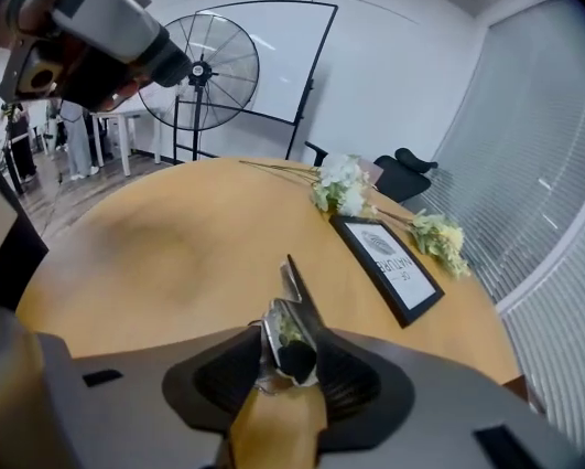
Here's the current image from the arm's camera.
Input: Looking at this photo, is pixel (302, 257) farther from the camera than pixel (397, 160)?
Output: no
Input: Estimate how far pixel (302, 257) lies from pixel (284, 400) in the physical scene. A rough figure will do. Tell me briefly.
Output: About 0.15 m apart.
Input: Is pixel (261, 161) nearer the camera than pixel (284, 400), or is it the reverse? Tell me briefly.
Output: Pixel (284, 400) is closer.
